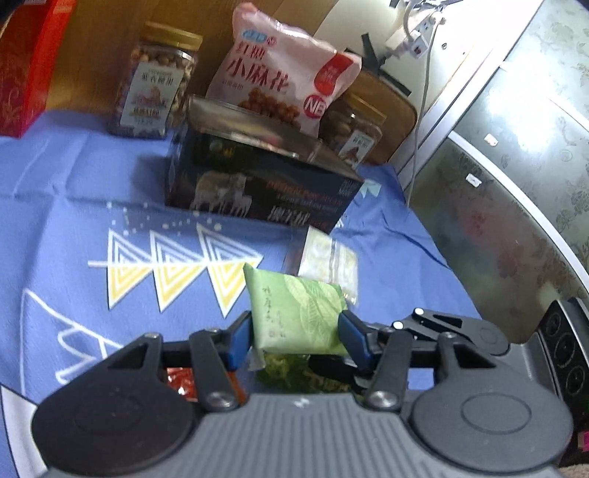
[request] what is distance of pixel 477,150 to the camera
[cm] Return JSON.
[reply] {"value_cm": 55.6}
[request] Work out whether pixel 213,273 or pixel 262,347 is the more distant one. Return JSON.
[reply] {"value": "pixel 213,273"}
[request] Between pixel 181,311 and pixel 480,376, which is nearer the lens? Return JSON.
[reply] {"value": "pixel 480,376"}
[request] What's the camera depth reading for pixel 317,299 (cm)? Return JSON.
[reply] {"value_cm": 15.8}
